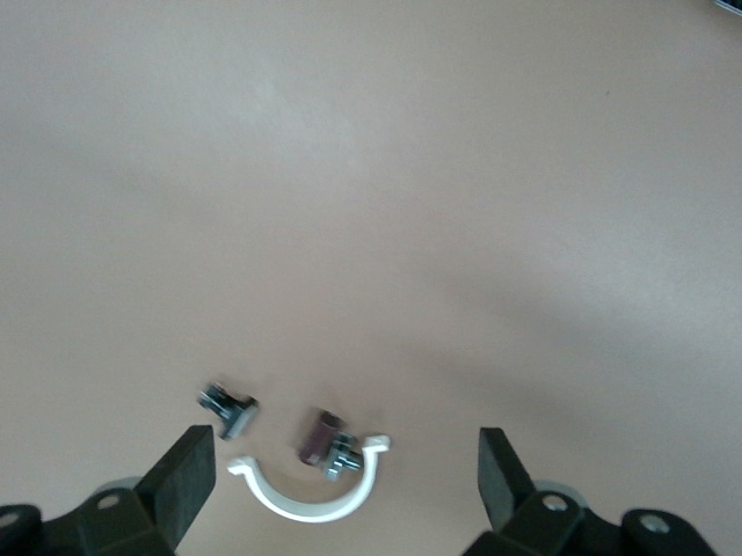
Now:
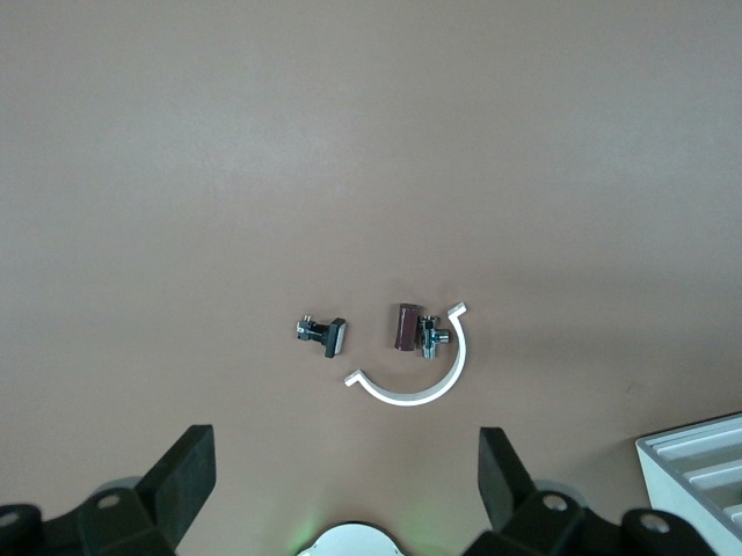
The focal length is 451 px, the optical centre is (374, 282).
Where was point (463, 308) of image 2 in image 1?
[384, 446]
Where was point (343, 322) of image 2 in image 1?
[254, 405]
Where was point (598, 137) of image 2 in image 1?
[597, 326]
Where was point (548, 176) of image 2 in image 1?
[529, 344]
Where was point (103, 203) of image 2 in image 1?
[35, 171]
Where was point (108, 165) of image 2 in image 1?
[56, 132]
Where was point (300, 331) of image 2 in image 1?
[203, 397]
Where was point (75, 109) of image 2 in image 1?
[39, 55]
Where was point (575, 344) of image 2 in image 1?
[486, 519]
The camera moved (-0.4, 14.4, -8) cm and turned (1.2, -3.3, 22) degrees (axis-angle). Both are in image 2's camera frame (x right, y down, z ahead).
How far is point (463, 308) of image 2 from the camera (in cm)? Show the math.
Same point in image 1: (384, 446)
Lens distortion: small
With the camera's turn undone = (384, 446) rotated by (-1.2, 3.3, -22) degrees = (473, 437)
Disparity in y = 437 - 308 = 129 px
Pixels from centre = 437 - 282 = 155 px
Depth = (focal length * move down - pixels from centre * move ahead) / disparity = (451 * 14.4 - 155 * (-8)) / 129 = (6494.4 - (-1240)) / 129 = 7734.4 / 129 = 60.0 cm
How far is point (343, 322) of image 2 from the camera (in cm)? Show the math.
Same point in image 1: (254, 405)
Lens distortion: small
With the camera's turn undone = (254, 405) rotated by (-1.2, 3.3, -22) degrees = (336, 445)
Disparity in y = 445 - 322 = 123 px
Pixels from centre = 445 - 282 = 163 px
Depth = (focal length * move down - pixels from centre * move ahead) / disparity = (451 * 14.4 - 163 * (-8)) / 123 = (6494.4 - (-1304)) / 123 = 7798.4 / 123 = 63.4 cm
